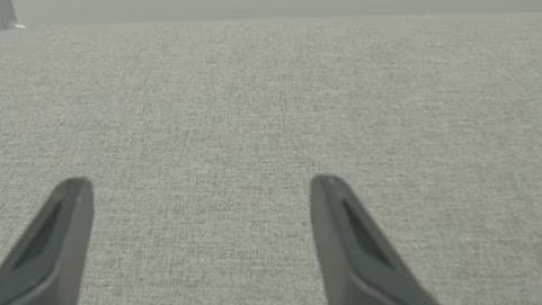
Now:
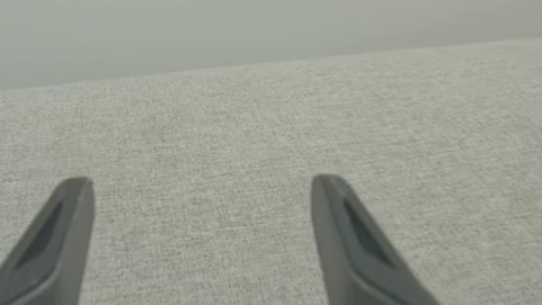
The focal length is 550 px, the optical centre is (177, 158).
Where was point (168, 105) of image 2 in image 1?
[391, 35]
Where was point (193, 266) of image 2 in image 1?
[430, 149]
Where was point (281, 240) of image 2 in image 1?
[505, 139]
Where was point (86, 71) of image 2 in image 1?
[279, 14]
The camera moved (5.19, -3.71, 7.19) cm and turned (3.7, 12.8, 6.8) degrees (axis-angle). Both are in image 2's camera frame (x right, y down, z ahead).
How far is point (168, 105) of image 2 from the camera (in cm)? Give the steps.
Match in image 1: (391, 35)
Lens distortion: small
Without the rotation = (391, 35) rotated by (-3.7, -12.8, -6.8) degrees = (245, 62)
Parallax in x = 245 - 168 = 77 px
Pixels from centre = 245 - 177 = 68 px
Depth = (focal length * move right - pixels from centre * move ahead) / parallax = (550 * 5.19 - 68 * 7.19) / 77 = (2854.5 - 488.92) / 77 = 2365.58 / 77 = 30.7 cm
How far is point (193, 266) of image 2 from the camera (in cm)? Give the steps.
Match in image 1: (430, 149)
Lens distortion: small
Without the rotation = (430, 149) rotated by (-3.7, -12.8, -6.8) degrees = (293, 163)
Parallax in y = 163 - 266 = -103 px
Pixels from centre = 163 - 158 = 5 px
Depth = (focal length * move down - pixels from centre * move ahead) / parallax = (550 * (-3.71) - 5 * 7.19) / (-103) = (-2040.5 - 35.95) / (-103) = -2076.45 / (-103) = 20.2 cm
